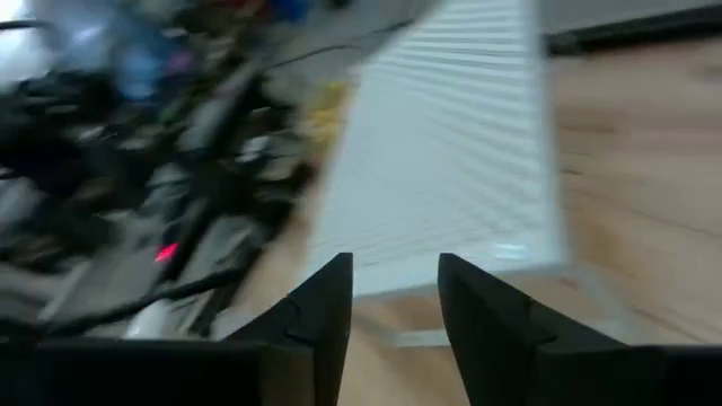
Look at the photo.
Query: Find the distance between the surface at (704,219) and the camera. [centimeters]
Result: 25.6 cm
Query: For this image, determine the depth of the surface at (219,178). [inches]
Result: 26.4 in
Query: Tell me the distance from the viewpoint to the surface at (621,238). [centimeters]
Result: 28.8 cm
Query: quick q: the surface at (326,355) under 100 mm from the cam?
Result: Yes
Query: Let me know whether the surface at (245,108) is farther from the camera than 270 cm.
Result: No
